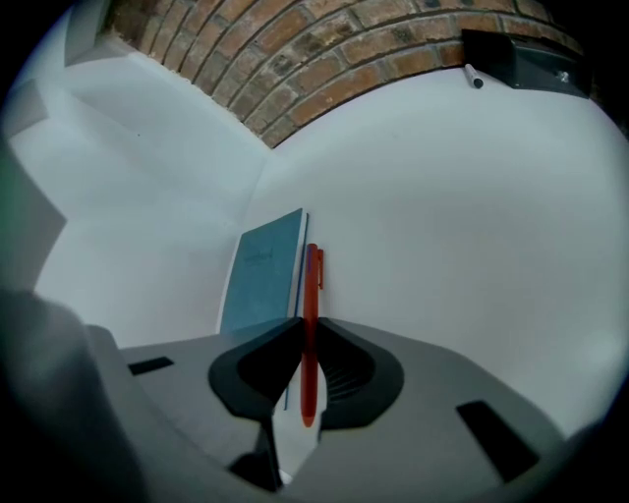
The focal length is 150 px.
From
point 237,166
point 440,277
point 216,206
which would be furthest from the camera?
point 237,166

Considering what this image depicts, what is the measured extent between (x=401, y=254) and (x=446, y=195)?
63mm

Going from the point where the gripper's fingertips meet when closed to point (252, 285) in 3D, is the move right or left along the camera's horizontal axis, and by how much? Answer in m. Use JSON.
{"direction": "left", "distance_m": 0.069}

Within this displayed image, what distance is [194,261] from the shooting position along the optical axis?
0.768 feet

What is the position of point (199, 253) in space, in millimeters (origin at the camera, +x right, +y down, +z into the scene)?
(-218, 14, 243)

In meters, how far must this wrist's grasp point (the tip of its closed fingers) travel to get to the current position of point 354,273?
0.053

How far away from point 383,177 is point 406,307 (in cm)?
11.9

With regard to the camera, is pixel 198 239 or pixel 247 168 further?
pixel 247 168

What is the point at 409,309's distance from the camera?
8.6 cm

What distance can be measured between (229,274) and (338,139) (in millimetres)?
315

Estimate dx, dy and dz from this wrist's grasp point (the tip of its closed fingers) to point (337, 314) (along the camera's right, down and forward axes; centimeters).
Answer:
(2.7, 0.3, 0.9)

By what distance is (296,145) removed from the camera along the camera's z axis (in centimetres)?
29.2

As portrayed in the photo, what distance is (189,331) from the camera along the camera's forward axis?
0.667 feet

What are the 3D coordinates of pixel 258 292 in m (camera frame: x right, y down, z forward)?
(-0.062, 0.052, 0.160)

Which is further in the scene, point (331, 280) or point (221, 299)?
point (221, 299)

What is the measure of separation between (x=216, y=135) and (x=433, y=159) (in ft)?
1.394

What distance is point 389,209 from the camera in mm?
119

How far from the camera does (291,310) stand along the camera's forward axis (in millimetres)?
128

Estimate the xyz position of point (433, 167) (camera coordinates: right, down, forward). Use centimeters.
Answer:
(10.8, -7.1, 10.3)

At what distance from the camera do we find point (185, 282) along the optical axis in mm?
217

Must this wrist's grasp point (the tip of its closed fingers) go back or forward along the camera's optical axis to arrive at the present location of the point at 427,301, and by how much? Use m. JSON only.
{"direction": "back", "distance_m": 0.025}

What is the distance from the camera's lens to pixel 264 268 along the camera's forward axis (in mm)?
169

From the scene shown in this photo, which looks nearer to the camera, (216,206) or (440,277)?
(440,277)

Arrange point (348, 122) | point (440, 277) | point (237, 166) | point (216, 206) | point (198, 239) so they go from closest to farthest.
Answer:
point (440, 277), point (348, 122), point (198, 239), point (216, 206), point (237, 166)

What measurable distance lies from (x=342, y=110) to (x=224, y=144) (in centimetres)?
28.1

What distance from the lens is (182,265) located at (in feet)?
0.714

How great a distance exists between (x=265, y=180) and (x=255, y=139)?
6.42 inches
